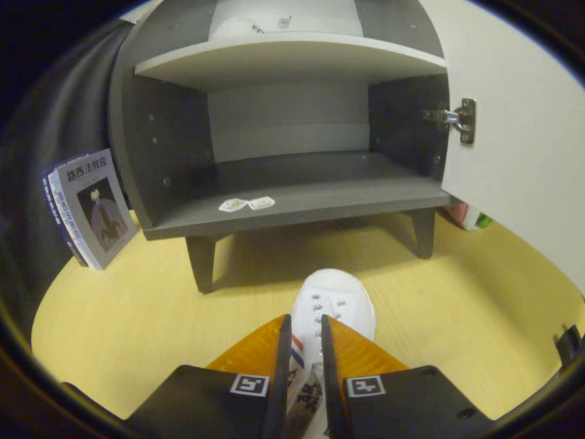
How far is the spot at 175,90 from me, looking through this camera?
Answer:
roughly 8.6 in
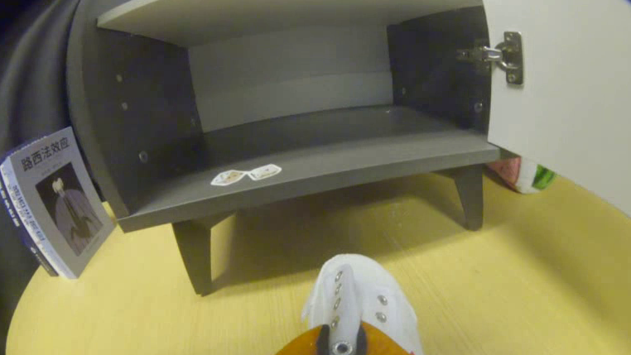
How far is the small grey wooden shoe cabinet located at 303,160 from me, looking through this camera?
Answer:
roughly 9.1 in
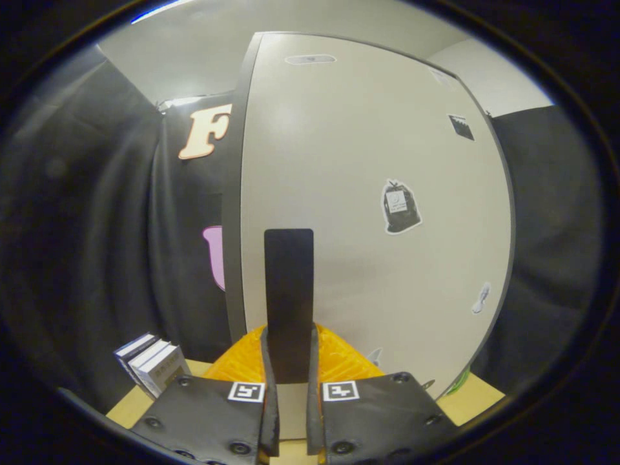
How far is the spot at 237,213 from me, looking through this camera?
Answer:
roughly 7.0 in
